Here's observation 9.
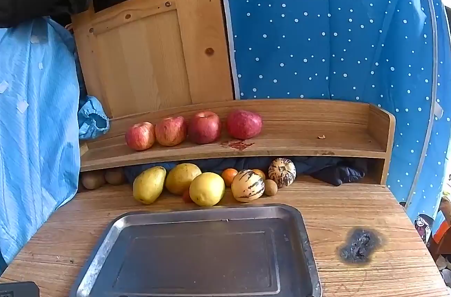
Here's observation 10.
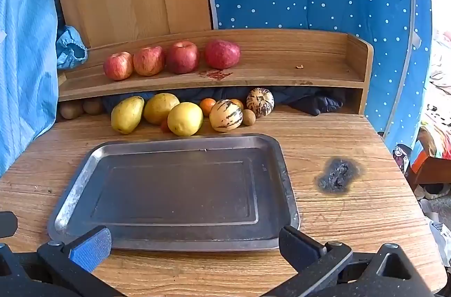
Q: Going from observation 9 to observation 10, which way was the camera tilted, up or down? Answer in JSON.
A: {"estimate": "down"}
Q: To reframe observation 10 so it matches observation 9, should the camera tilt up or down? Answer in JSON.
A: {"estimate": "up"}
